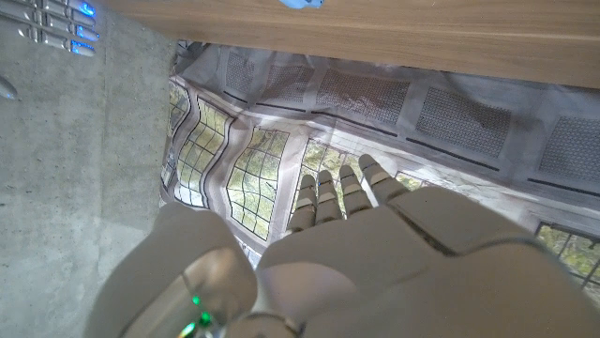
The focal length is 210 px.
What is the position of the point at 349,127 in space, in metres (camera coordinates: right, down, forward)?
(0.134, -0.108, 0.520)

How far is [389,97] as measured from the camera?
0.492 meters

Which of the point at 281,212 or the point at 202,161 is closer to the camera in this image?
the point at 281,212

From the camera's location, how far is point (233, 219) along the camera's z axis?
2.496 feet

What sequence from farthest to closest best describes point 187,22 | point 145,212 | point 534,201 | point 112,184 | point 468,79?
point 145,212, point 112,184, point 187,22, point 468,79, point 534,201

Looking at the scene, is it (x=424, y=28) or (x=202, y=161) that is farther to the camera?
(x=202, y=161)

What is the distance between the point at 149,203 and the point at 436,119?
45.02 inches

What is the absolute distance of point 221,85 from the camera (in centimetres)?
76.8

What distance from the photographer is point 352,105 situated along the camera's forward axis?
1.693 ft

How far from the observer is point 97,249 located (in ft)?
2.782

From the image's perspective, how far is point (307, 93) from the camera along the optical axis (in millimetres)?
575

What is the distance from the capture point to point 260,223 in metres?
0.696

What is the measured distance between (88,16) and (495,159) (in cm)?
75.9

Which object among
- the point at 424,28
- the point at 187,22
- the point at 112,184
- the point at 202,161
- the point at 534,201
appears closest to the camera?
the point at 424,28

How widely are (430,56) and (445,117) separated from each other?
0.123 meters

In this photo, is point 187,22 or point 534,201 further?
point 187,22

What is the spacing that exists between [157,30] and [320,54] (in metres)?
0.660

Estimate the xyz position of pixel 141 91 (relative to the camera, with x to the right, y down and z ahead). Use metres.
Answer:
(-0.605, -0.298, 0.819)

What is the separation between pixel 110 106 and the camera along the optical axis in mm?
750

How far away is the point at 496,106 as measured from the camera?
1.452ft

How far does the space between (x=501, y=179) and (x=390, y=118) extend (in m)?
0.244

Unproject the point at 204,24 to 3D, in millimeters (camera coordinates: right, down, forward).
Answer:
(-257, -390, 594)

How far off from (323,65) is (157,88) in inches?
28.02
